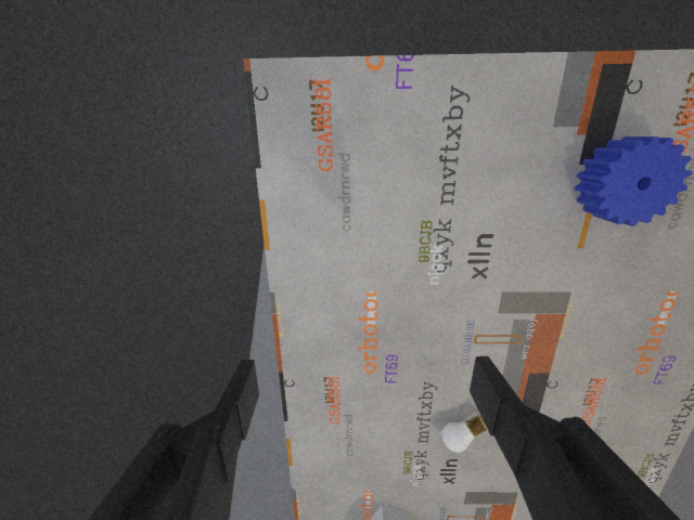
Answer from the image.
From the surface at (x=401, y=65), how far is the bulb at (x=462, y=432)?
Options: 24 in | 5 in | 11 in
11 in
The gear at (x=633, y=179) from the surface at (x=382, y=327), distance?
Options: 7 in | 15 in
7 in
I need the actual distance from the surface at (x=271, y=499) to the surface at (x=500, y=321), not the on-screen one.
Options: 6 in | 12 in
12 in
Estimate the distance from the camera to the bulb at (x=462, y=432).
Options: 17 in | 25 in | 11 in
11 in
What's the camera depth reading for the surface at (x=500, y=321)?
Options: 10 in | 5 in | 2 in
10 in
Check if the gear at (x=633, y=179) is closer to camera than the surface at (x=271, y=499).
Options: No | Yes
Yes
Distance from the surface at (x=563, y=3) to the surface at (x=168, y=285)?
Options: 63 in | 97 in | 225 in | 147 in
63 in
